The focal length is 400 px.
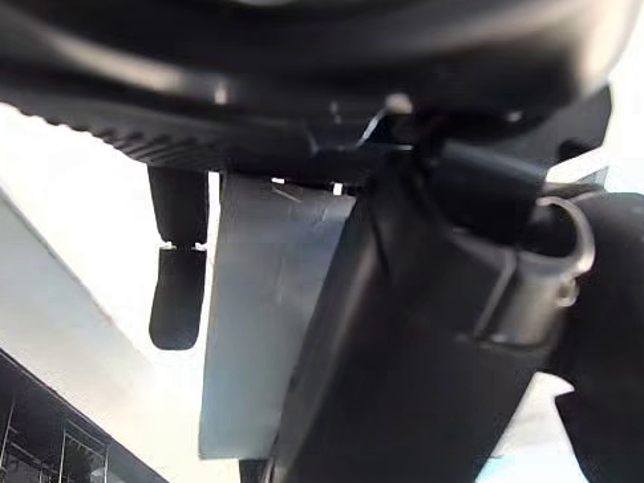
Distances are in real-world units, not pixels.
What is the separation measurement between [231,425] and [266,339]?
23mm

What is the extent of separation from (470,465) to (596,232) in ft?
0.140

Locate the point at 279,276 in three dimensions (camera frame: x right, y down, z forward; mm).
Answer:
(-10, 8, 90)

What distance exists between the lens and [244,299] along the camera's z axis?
89 millimetres

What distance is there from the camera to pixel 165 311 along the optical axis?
0.446ft

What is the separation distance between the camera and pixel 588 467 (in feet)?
0.209

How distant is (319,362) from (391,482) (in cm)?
2.3

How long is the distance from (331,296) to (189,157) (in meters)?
0.037

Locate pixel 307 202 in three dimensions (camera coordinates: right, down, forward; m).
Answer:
(-0.004, -0.009, 0.093)

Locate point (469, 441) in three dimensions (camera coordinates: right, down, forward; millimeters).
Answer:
(22, 30, 59)

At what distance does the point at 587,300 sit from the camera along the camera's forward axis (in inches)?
2.55

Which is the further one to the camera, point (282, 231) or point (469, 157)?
point (282, 231)

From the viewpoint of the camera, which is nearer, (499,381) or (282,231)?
(499,381)

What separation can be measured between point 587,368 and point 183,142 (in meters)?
0.072

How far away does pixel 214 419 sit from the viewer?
0.091m

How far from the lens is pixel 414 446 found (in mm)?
60

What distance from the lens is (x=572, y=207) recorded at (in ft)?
0.218

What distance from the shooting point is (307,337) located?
0.071m

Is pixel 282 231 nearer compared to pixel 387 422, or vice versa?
pixel 387 422

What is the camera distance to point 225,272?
88mm

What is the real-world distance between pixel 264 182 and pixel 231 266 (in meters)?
0.020
